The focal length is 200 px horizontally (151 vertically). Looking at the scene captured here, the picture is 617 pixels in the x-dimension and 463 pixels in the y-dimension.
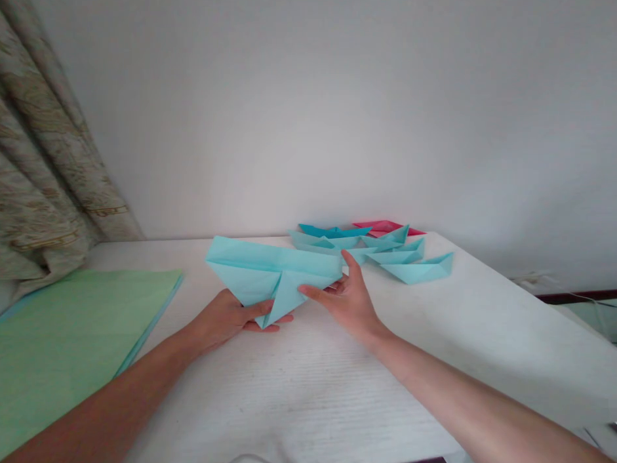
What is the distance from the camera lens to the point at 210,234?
657 millimetres

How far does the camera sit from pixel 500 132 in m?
0.82

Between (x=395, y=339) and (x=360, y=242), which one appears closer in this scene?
(x=395, y=339)

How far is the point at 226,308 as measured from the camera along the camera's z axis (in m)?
0.26

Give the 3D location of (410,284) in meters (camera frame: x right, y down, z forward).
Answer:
(0.196, 0.134, 0.421)

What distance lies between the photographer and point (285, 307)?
0.29m

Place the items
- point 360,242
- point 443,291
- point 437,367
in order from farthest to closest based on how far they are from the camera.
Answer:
1. point 360,242
2. point 443,291
3. point 437,367

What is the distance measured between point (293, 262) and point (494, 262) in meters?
1.13

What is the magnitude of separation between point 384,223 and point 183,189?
2.122 ft

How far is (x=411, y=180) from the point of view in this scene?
73.9 cm

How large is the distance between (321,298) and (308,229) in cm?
28.5

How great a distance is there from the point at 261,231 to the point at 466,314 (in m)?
0.54

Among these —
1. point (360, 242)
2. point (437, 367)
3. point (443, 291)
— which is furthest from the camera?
point (360, 242)

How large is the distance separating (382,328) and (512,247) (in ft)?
3.69

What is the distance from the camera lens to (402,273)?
0.42 m

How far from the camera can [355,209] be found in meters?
0.70

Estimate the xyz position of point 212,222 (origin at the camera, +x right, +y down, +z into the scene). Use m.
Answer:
(-0.320, -0.039, 0.651)

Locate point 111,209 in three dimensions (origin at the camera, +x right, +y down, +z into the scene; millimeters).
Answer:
(-403, -60, 380)

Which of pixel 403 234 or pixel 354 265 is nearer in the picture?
pixel 354 265

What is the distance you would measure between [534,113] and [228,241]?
50.14 inches

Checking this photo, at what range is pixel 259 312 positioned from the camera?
273 millimetres

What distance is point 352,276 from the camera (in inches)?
12.27

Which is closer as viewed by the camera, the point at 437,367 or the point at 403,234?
the point at 437,367
